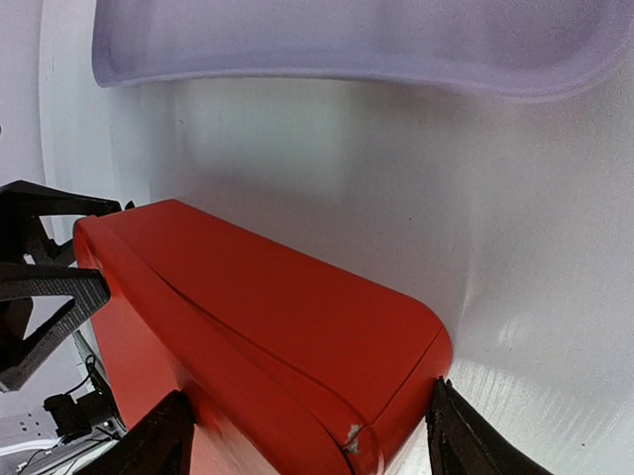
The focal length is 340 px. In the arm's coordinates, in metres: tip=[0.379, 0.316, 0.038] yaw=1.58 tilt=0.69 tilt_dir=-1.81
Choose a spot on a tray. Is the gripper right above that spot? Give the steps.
Tray: pixel (520, 48)
Spot straight below the gripper: (307, 411)
Error right in the image ≈ 0.041 m
Error up in the image ≈ 0.104 m
Image right, in the arm's axes = (cos(yaw), sin(yaw)) = (cos(1.58), sin(1.58)) = (-0.009, 1.000)
Image up, in the arm's axes = (-sin(yaw), cos(yaw)) = (-1.000, -0.009)
Move = error right × image right + error up × image up = 0.041 × (-0.009, 1.000) + 0.104 × (-1.000, -0.009) = (-0.104, 0.040) m
New position = tip + move = (0.379, 0.316) + (-0.104, 0.040) = (0.275, 0.356) m
Length of the move = √((-0.104)² + 0.040²) = 0.111 m
Lined up (within 0.02 m)? 0.111 ≥ 0.02, so no
